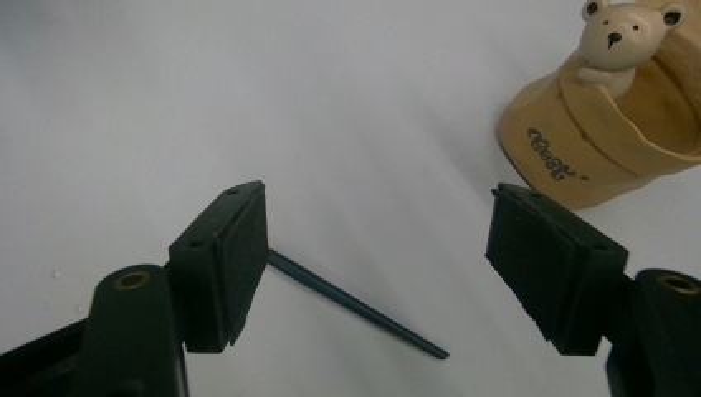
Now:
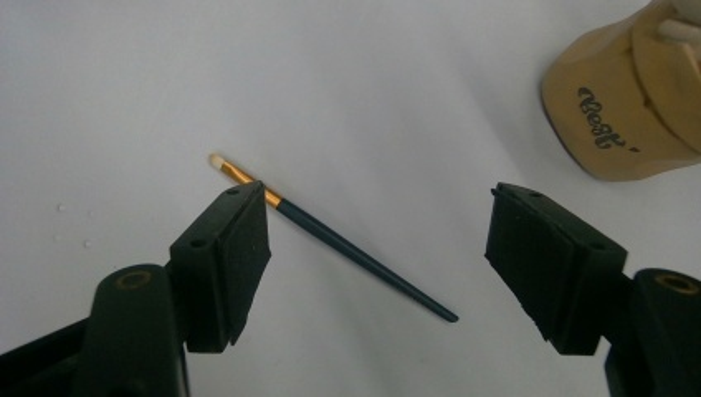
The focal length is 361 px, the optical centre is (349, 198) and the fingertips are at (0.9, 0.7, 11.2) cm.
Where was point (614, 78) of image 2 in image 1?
[553, 118]
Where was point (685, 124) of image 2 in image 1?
[619, 151]
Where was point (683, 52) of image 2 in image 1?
[601, 92]
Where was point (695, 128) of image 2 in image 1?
[627, 153]
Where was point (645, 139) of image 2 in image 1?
[590, 168]
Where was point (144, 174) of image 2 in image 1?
[138, 236]
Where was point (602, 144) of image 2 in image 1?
[557, 176]
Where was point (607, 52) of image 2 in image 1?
[544, 97]
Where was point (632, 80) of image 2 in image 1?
[568, 118]
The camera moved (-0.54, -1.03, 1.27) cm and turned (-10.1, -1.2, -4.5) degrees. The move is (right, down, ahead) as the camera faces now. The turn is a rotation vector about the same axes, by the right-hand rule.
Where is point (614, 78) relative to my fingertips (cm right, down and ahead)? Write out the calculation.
In image 1: (553, 118)
Lens distortion: small
Corrected for the turn = (553, 118) rotated by (10.1, 1.2, 4.5) degrees = (583, 64)
Parallax in x = 583 - 614 = -31 px
Pixels from centre = 583 - 349 = 234 px
Depth = (focal length * move right - pixels from centre * move ahead) / parallax = (361 * (-0.54) - 234 * 1.27) / (-31) = (-194.94 - 297.18) / (-31) = -492.12 / (-31) = 15.9 cm
Right of the camera = (x - centre x) * depth / focal length = (614 - 349) * 15.9 / 361 = 11.7 cm
Down from the camera = (y - centre y) * depth / focal length = (78 - 198) * 15.9 / 361 = -5.3 cm
From the fingertips = (right, down, depth) - fingertips = (11.7, -5.3, 15.9) - (0.9, 0.7, 11.2) = (10.8, -6.0, 4.7) cm
If I closed now, would that point be between the fingertips? no
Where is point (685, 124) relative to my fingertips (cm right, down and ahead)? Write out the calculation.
In image 1: (619, 151)
Lens distortion: small
Corrected for the turn = (619, 151) rotated by (10.1, 1.2, 4.5) degrees = (646, 106)
Parallax in x = 646 - 685 = -39 px
Pixels from centre = 646 - 349 = 297 px
Depth = (focal length * move right - pixels from centre * move ahead) / parallax = (361 * (-0.54) - 297 * 1.27) / (-39) = (-194.94 - 377.19) / (-39) = -572.13 / (-39) = 14.7 cm
Right of the camera = (x - centre x) * depth / focal length = (685 - 349) * 14.7 / 361 = 13.7 cm
Down from the camera = (y - centre y) * depth / focal length = (124 - 198) * 14.7 / 361 = -3.0 cm
From the fingertips = (right, down, depth) - fingertips = (13.7, -3.0, 14.7) - (0.9, 0.7, 11.2) = (12.8, -3.7, 3.5) cm
If I closed now, would that point be between the fingertips? no
